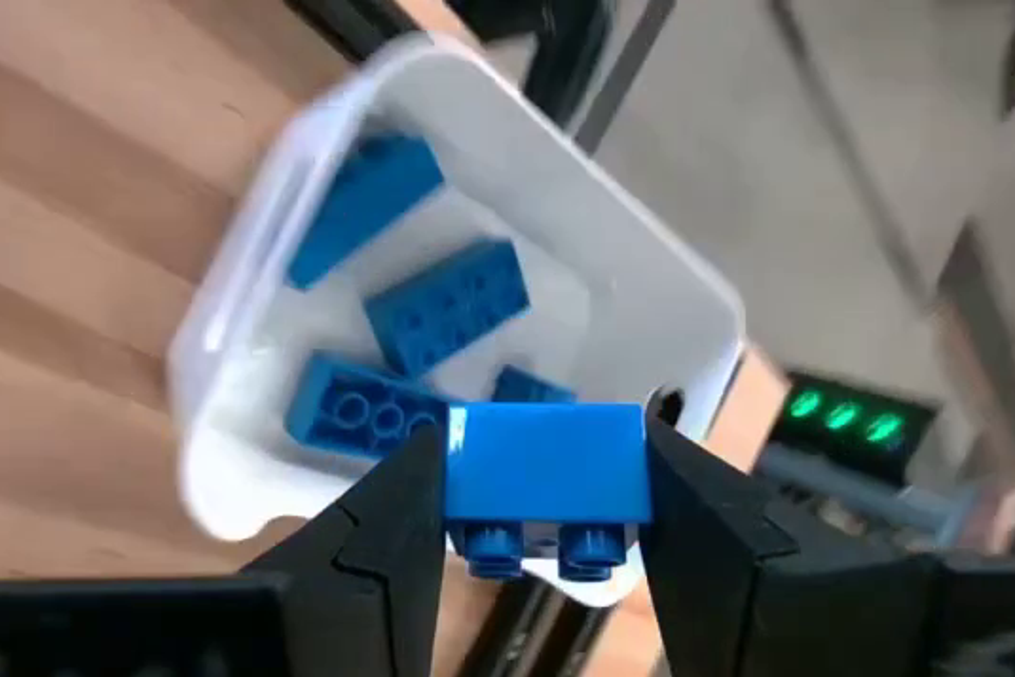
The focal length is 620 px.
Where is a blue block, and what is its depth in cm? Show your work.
Location: (454, 302)
Opposite edges: (380, 344), (519, 271)
Size in pixels = sqrt((519 - 380)**2 + (344 - 271)**2) = 157 px
True size ~ 6.6 cm
Distance from the camera = focal length * true size / size in pixels = 620 * 6.6 / 157 = 26.1 cm
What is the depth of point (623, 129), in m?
1.153
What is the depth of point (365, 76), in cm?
16.7
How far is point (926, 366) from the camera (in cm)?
216.2
